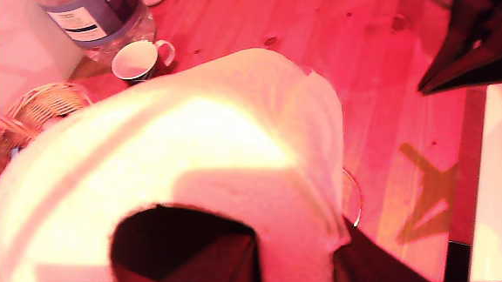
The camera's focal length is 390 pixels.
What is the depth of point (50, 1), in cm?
64.2
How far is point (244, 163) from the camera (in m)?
0.093
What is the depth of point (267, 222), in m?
0.098
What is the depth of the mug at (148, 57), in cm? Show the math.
Real size ≈ 11.7 cm
Edges: (112, 70), (174, 49)
Size in the image = √((174 − 112)² + (70 − 49)²) = 65 px
Distance from the camera = focal length × real size / size in the image = 390 × 11.7 / 65 = 70.2 cm
